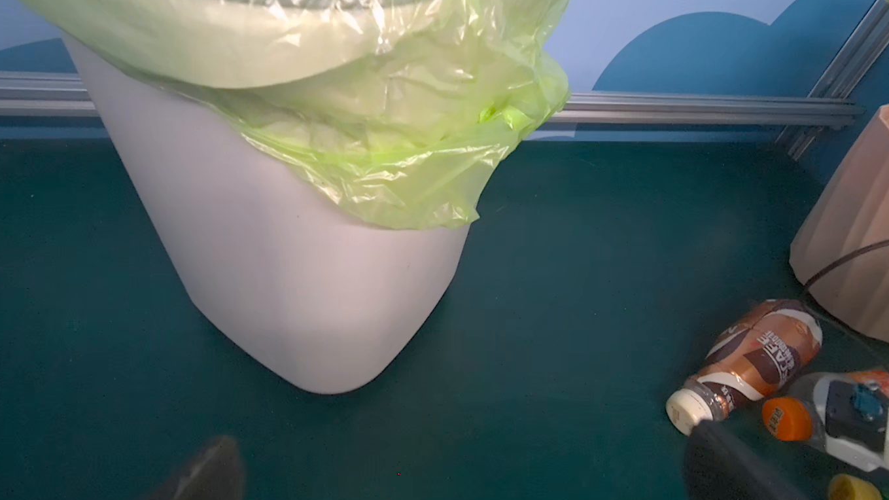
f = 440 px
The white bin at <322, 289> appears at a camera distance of 23.1 cm.
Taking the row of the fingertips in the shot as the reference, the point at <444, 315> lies above it.
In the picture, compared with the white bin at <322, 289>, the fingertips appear lower.
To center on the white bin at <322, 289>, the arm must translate left.
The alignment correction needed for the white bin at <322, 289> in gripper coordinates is 6.8 cm left and 5.9 cm down.
